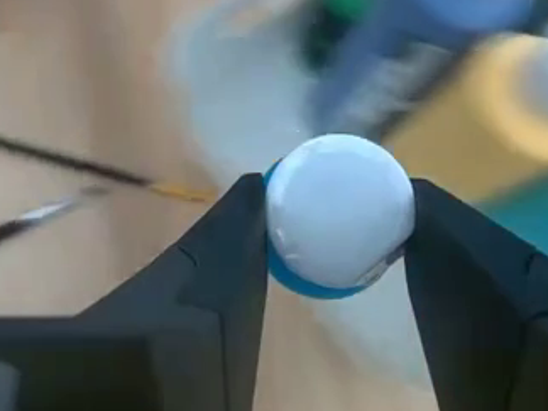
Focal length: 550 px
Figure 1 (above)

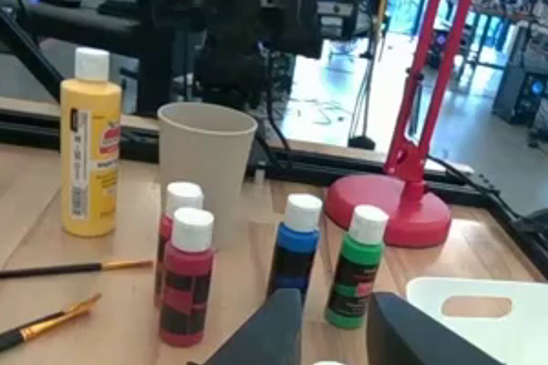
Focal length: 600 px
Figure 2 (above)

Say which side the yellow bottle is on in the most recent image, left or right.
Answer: Left
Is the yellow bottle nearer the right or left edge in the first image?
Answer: Right
